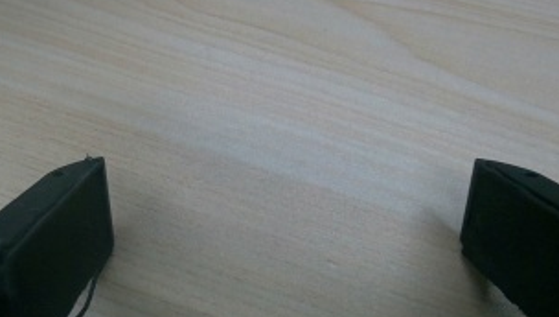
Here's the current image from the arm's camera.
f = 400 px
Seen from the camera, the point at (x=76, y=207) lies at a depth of 6.8 cm.
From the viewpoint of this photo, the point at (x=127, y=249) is 9.7 cm away.
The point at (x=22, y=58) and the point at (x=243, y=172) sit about 8.3 cm from each other.
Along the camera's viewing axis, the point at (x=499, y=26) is 13.9 cm out.
